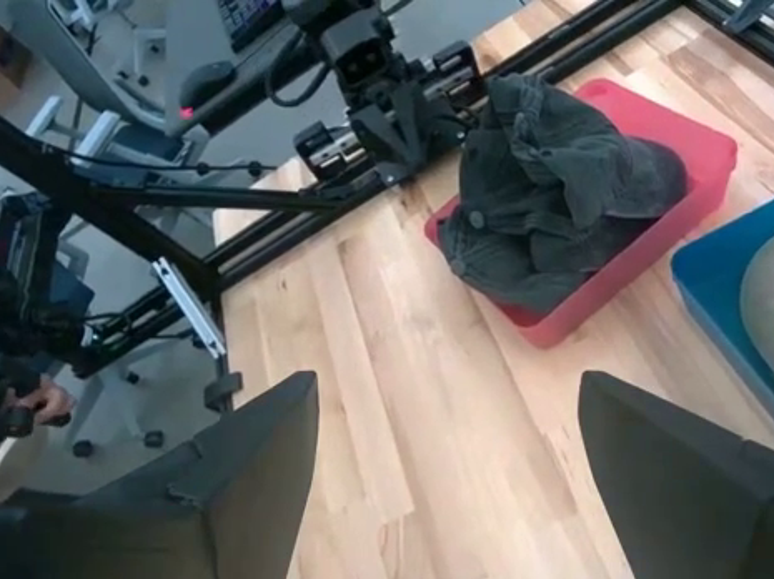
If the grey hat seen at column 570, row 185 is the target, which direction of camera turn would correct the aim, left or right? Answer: Right.
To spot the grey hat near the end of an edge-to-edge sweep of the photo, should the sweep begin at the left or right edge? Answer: Left.
